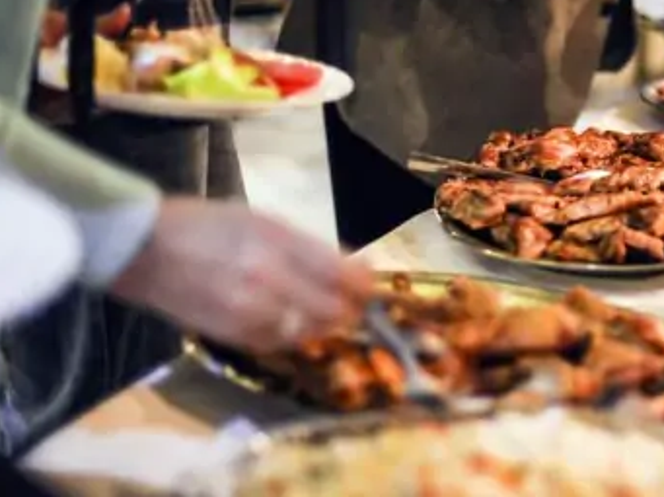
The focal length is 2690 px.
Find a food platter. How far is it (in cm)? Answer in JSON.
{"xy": [439, 287], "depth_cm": 214.9}
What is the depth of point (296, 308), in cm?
187.4
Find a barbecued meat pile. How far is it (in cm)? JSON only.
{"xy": [518, 357], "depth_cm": 195.8}
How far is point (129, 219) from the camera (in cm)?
183.1
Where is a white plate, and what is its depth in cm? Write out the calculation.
Pixel: (205, 108)
Opposite edges: (37, 76), (345, 96)
Size in the image = √((345 − 37)² + (96 − 76)²) = 309 px
Real size ≈ 22.9 cm
Distance from the camera = focal length × real size ÷ size in the image = 2690 × 22.9 ÷ 309 = 199.4 cm
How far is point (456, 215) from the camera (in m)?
2.387
